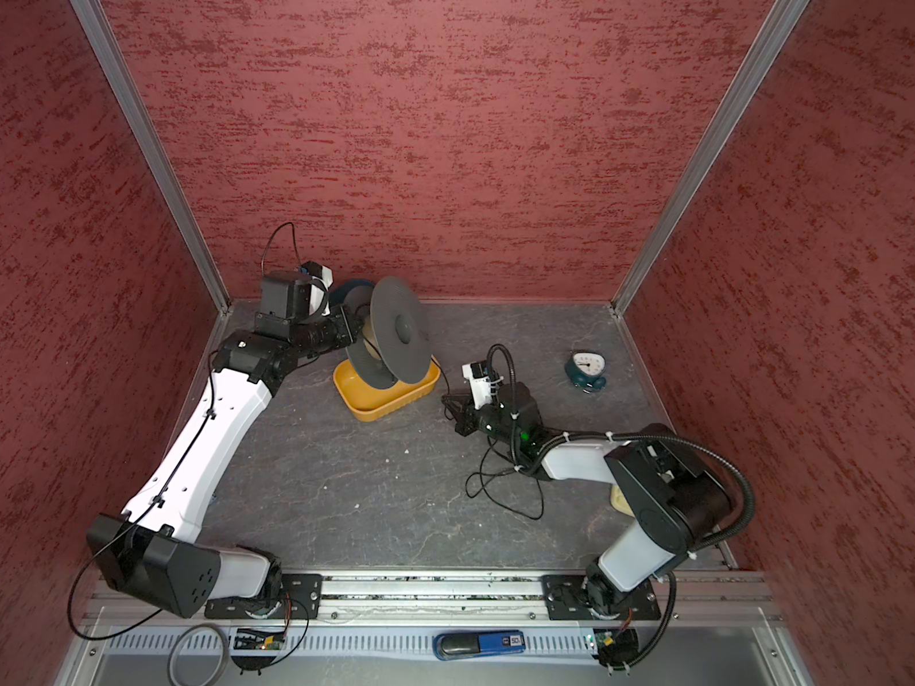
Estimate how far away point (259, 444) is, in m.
0.954
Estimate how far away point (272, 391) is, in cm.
52.3
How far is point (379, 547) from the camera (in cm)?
81.8
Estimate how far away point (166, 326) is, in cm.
98.6
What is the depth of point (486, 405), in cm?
83.0
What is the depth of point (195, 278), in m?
1.144
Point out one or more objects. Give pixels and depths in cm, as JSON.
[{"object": "blue black handheld device", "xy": [446, 645], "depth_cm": 66.8}, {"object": "teal kitchen scale", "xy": [585, 369], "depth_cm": 104.4}]
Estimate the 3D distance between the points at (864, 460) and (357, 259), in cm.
105.0
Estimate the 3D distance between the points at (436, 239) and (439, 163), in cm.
20.8
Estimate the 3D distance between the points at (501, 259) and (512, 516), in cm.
66.0
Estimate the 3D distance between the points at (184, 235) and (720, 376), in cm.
129.1
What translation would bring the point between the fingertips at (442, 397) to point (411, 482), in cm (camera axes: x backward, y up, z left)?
1.0, -18.2, 6.7
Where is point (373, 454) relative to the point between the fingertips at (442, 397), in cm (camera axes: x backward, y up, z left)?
-3.2, -13.3, 15.3
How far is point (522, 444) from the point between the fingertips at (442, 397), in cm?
21.9
